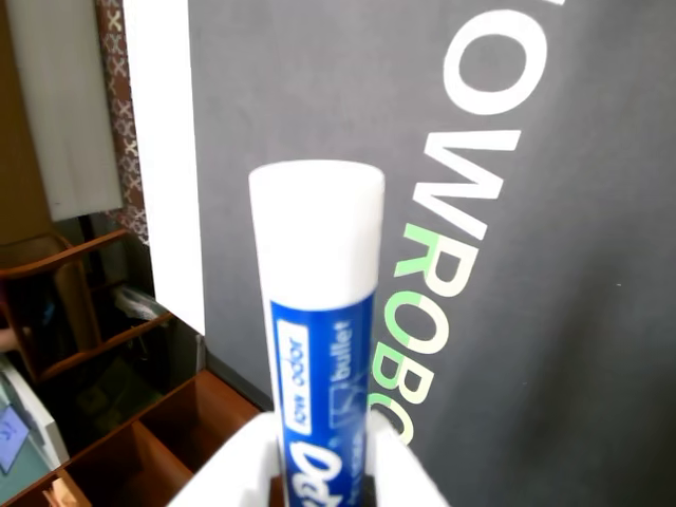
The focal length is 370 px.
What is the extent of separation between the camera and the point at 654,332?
0.147 m

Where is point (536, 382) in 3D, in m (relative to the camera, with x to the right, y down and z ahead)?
(0.099, 0.062, 0.183)

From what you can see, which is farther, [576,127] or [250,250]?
[250,250]

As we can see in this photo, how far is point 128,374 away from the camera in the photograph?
1.882 m

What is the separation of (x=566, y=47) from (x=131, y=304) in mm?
1761

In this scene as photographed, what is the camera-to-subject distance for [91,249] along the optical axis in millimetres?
1451

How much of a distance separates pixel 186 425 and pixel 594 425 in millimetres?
1864

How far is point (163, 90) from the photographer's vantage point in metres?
0.277

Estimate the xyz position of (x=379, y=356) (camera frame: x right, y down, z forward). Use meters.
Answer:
(0.028, 0.064, 0.238)

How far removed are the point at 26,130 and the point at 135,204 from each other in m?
0.180

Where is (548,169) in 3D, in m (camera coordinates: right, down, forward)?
(0.087, -0.037, 0.151)

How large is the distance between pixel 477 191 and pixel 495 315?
0.063m

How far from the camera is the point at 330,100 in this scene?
7.84 inches

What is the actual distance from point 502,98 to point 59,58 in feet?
1.967

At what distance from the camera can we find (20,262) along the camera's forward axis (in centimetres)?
122.0

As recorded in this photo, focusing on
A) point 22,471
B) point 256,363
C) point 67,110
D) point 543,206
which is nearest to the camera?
point 543,206

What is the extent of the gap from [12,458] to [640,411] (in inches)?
75.54

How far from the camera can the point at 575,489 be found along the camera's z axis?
188 millimetres

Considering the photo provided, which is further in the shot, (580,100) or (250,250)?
(250,250)

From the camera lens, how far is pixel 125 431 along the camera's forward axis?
1.492m

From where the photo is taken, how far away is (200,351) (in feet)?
5.458

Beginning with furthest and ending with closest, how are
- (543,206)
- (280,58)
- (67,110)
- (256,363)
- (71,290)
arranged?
(71,290), (67,110), (256,363), (280,58), (543,206)

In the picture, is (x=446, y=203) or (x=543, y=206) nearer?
(x=543, y=206)
